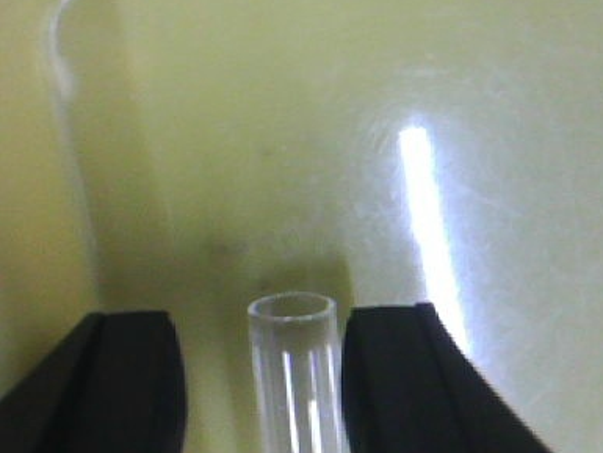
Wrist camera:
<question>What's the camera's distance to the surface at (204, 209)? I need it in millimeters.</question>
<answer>around 141 mm</answer>
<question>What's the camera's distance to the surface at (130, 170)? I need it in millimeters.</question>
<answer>around 137 mm</answer>
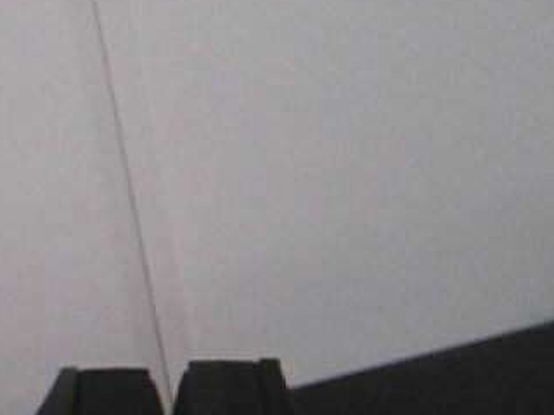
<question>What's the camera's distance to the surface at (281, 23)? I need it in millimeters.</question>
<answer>around 731 mm</answer>
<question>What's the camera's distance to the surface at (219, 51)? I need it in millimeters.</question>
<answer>around 719 mm</answer>
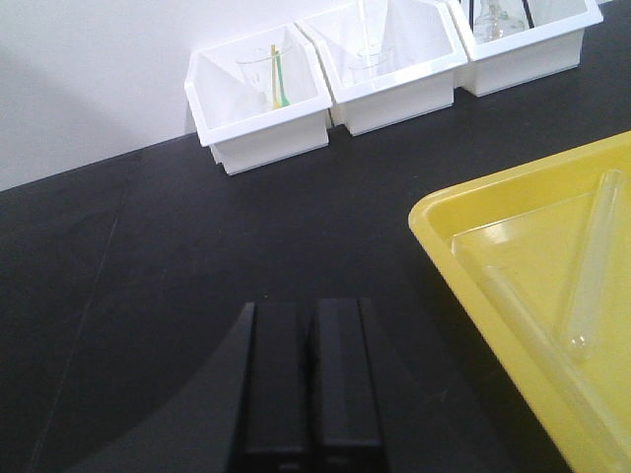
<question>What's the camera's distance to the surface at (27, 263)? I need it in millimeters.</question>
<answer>around 538 mm</answer>
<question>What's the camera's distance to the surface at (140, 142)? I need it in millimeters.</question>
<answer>around 766 mm</answer>
